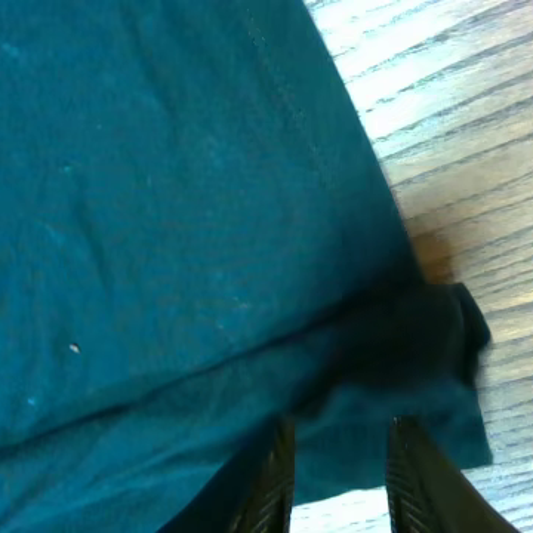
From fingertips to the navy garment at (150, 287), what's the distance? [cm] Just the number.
11.5
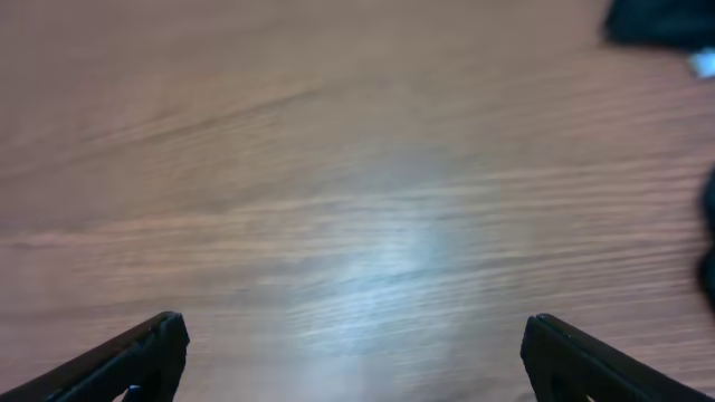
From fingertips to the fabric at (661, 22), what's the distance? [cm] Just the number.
38.2
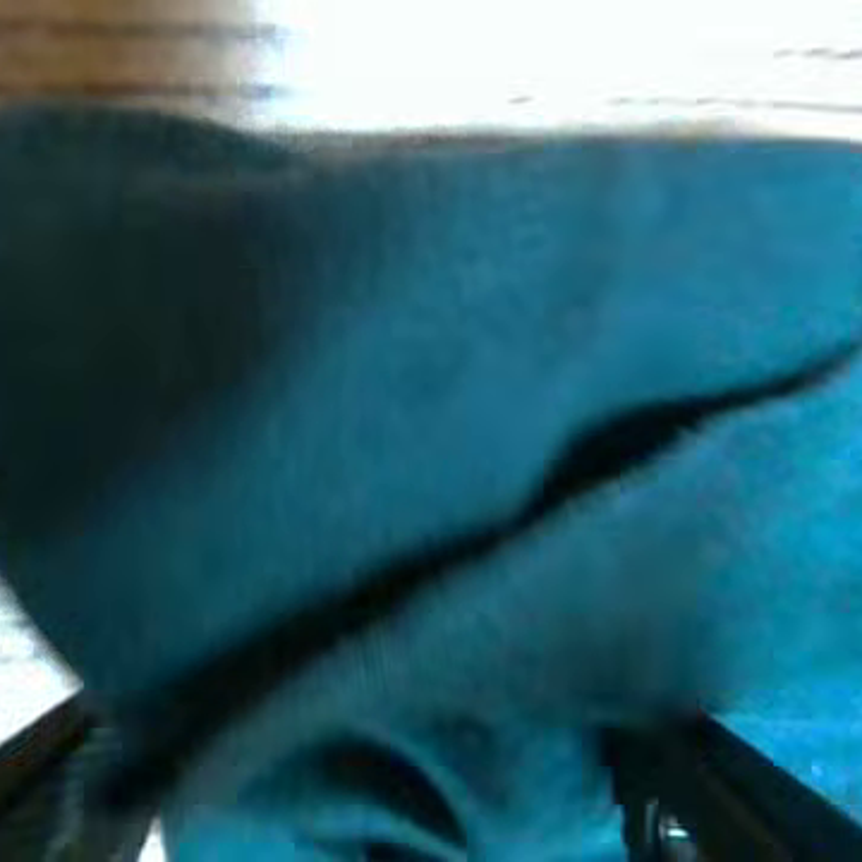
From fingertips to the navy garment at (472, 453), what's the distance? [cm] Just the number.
3.3
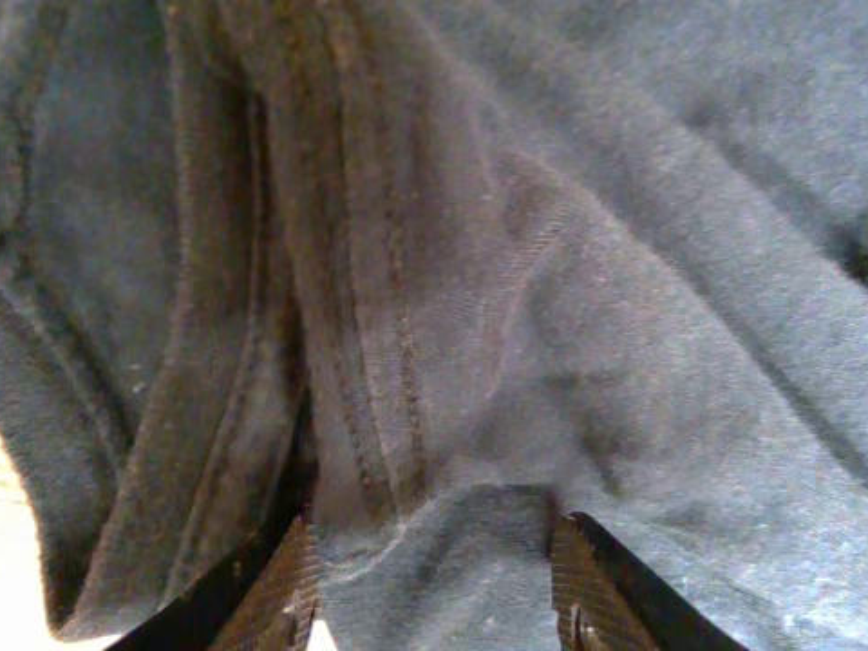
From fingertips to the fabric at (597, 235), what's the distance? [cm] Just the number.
5.4
